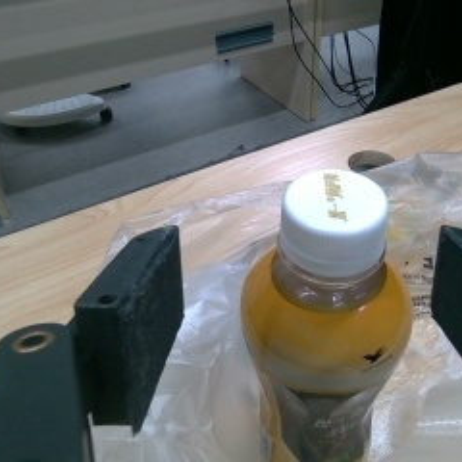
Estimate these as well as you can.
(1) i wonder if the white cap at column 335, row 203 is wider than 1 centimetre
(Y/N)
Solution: Y.
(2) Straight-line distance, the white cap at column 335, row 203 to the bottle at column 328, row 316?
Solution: 3.4 centimetres.
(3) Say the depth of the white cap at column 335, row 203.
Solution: 11.4 centimetres.
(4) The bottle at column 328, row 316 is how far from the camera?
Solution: 12.2 centimetres.
